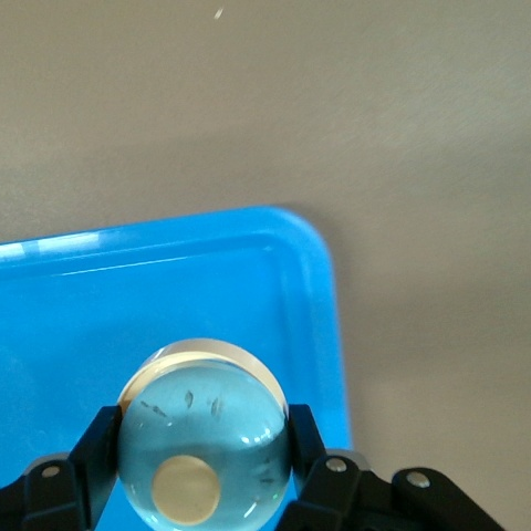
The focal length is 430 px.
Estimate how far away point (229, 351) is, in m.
0.152
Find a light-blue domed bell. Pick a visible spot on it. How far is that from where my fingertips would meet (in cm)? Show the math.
Where the fingertips would meet: pixel (204, 423), depth ~ 16.4 cm
Light-blue domed bell: pixel (204, 433), depth ~ 12.5 cm
Forward = object depth - fingertip depth = 12.5 - 16.4 = -3.9 cm
Right of the fingertips ~ 0.2 cm
Down from the fingertips ~ -1.1 cm
Distance = sqrt(forward**2 + right**2 + down**2) = sqrt((-3.9)**2 + 0.2**2 + (-1.1)**2) = 4.1 cm
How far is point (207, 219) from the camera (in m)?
0.216
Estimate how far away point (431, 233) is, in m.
0.242
